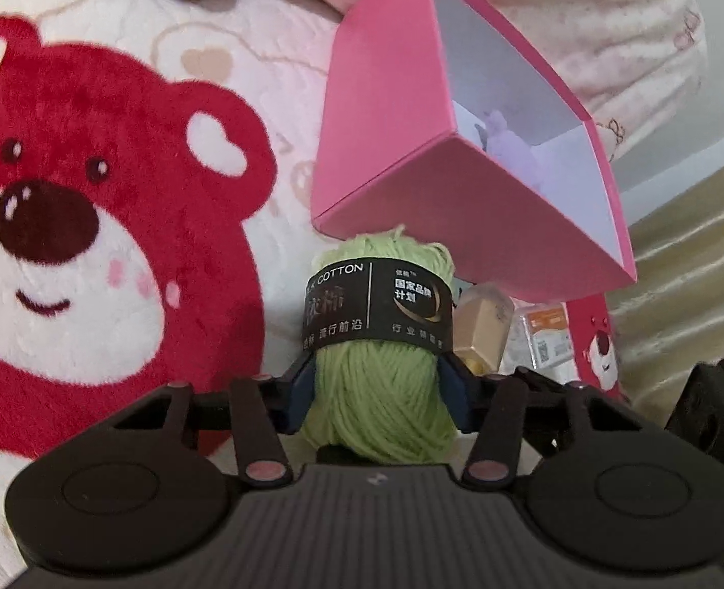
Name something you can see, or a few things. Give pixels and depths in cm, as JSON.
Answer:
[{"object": "pink duvet", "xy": [600, 19], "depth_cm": 25.9}, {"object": "pink box", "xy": [397, 162], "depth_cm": 15.1}, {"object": "purple plush toy", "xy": [511, 144], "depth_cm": 33.0}, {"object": "red bear", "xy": [66, 243], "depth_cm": 12.4}, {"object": "green yarn ball", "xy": [379, 396], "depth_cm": 13.4}]

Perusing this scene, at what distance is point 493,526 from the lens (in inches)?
1.90

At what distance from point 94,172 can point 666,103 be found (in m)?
0.622

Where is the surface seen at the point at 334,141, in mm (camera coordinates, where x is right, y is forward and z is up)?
(-17, 210, 90)

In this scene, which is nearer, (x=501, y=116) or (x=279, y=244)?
(x=279, y=244)

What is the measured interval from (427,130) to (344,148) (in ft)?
0.227

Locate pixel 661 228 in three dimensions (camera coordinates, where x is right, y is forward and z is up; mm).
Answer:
(652, 627, 134)

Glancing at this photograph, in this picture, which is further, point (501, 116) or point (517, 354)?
point (501, 116)

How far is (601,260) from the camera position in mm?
235

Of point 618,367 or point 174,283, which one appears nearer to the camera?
point 174,283

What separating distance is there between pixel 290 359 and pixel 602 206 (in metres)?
0.338

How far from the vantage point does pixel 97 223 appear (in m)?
0.135

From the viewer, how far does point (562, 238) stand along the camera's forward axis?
0.666 feet

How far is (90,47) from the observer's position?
0.136m

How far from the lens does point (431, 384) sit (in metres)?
0.140

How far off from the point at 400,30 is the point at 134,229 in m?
0.173

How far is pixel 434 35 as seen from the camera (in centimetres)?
14.6

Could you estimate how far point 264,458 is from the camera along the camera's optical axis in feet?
0.216
